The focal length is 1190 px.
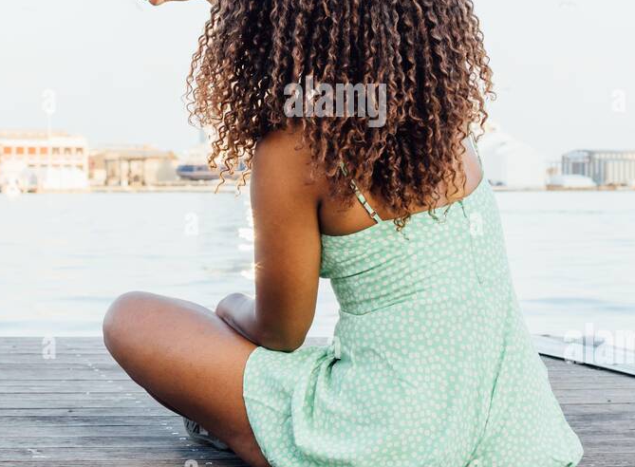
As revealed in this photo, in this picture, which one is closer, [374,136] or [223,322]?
[374,136]

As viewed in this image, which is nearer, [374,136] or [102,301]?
[374,136]

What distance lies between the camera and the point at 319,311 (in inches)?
439

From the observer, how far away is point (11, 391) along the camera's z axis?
134 inches

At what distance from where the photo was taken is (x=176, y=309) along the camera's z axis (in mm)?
2432

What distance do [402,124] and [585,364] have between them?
2.16 metres

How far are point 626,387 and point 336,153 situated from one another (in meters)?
1.86

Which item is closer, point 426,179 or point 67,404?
point 426,179

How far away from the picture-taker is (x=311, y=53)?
78.5 inches

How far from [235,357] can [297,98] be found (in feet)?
1.93

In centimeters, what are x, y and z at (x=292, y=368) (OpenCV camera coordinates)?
(-5, 26, 229)

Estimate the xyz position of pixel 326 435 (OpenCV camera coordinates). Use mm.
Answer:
(18, 369, 2228)

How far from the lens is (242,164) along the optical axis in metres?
2.15

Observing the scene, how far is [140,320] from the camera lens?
2437 millimetres

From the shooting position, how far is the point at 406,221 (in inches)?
83.5

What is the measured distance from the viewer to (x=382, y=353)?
2.19m

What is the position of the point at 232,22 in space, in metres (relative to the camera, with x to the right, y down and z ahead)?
(-0.15, -0.37, 2.09)

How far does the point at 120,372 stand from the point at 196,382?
4.97ft

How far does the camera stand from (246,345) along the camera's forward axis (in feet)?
7.66

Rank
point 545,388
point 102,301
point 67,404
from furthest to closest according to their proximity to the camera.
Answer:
point 102,301 > point 67,404 > point 545,388

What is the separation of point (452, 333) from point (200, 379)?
518mm

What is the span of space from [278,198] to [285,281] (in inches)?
6.3

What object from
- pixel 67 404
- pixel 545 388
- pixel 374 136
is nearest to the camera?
pixel 374 136
